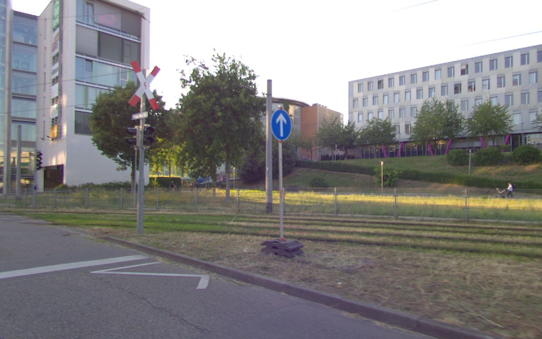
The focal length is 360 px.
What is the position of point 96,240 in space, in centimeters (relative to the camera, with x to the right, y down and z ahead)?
(-475, 188, 1022)

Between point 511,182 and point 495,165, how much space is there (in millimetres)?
8674

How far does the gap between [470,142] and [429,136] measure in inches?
693

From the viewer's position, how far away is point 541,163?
1823 inches

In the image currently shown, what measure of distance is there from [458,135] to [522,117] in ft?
43.8

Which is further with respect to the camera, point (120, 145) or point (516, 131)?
point (516, 131)

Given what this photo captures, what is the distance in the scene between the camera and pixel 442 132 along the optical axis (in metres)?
66.8

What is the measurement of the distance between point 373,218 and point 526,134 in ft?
230

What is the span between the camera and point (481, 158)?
165 feet

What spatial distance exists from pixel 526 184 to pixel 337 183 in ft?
91.1

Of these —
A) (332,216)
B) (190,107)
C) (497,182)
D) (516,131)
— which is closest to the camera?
(332,216)

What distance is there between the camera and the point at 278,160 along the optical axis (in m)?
70.0

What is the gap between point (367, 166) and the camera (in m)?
65.4

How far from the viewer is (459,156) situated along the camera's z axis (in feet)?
173

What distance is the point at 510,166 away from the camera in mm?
48094

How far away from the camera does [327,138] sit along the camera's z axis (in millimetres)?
77664

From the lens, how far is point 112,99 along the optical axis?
111 ft

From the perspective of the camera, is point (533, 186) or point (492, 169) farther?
point (492, 169)

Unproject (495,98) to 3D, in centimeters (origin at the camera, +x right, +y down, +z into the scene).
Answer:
(4553, -1393, 7056)

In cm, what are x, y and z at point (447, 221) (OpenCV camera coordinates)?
(661, 188, 1304)

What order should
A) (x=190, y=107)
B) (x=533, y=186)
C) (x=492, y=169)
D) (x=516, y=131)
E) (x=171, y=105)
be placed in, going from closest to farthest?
(x=190, y=107) < (x=171, y=105) < (x=533, y=186) < (x=492, y=169) < (x=516, y=131)

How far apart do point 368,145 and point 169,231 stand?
66751mm

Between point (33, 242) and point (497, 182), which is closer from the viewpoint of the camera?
point (33, 242)
